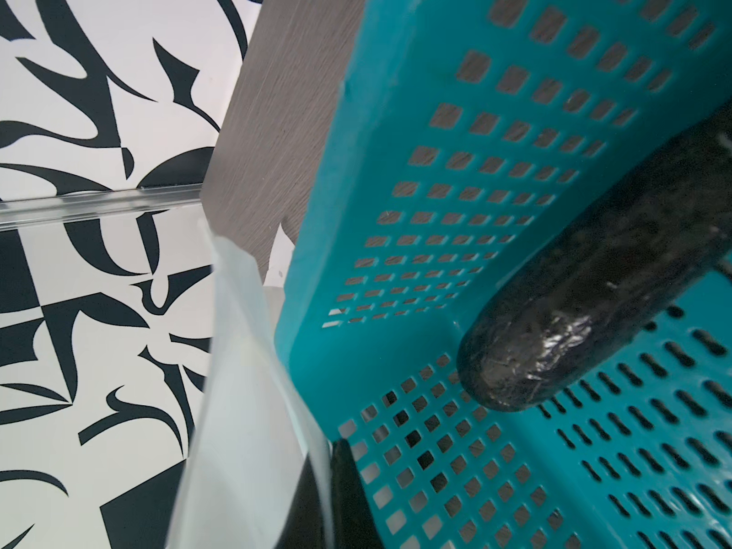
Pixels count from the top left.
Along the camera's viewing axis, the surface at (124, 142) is 42.1 cm out.
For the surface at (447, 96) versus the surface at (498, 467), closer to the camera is the surface at (447, 96).
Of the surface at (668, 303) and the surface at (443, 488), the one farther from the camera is the surface at (443, 488).
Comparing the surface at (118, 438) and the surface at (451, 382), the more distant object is the surface at (118, 438).
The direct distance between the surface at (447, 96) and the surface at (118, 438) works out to 68.6 cm.
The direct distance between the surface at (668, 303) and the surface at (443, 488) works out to 11.8 cm.
